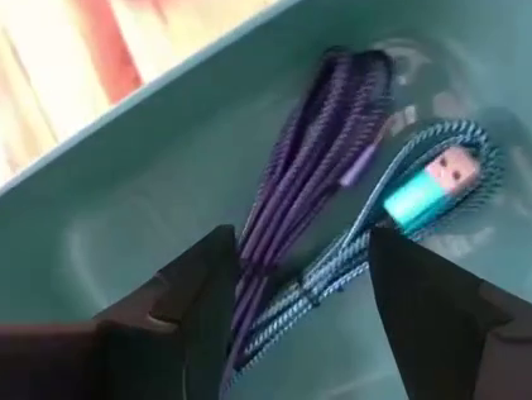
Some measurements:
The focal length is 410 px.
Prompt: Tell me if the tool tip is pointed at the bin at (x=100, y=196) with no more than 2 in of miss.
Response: no

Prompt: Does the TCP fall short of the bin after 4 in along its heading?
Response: no

